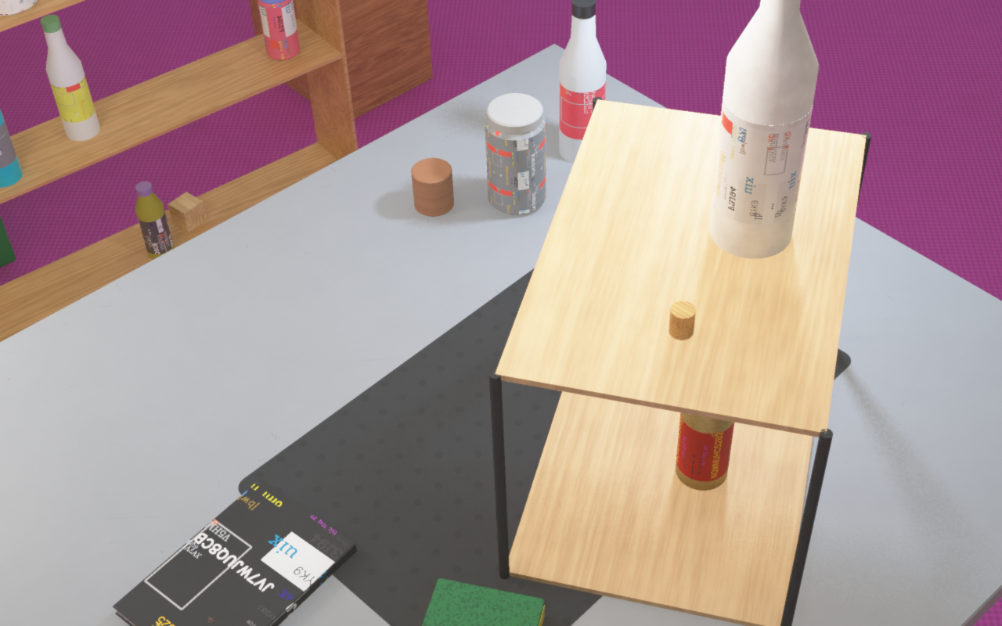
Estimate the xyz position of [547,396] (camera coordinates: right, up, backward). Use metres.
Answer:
(0.052, -0.093, -1.522)

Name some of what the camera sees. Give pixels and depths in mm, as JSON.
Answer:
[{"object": "cylinder", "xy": [682, 320], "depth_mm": 1154}, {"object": "bottle", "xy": [579, 78], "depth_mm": 1726}]

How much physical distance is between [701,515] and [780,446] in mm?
130

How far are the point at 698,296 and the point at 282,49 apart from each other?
155.3cm

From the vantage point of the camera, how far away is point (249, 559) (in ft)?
4.458

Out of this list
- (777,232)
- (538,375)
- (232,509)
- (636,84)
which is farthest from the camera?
(636,84)

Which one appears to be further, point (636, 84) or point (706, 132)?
point (636, 84)

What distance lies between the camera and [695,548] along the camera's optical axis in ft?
4.464

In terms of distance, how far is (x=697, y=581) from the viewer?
4.372 feet

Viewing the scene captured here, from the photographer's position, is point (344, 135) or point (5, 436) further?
point (344, 135)

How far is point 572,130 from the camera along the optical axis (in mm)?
1786

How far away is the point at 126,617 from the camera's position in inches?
51.74

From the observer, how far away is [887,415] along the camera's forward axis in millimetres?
1487

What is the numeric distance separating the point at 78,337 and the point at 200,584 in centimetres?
41.5

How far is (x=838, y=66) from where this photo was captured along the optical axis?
3.586 meters

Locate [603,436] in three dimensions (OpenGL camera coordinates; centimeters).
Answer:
(11.1, -13.3, -146.9)

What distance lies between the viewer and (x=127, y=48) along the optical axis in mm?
3745

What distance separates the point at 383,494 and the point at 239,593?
18.4 centimetres
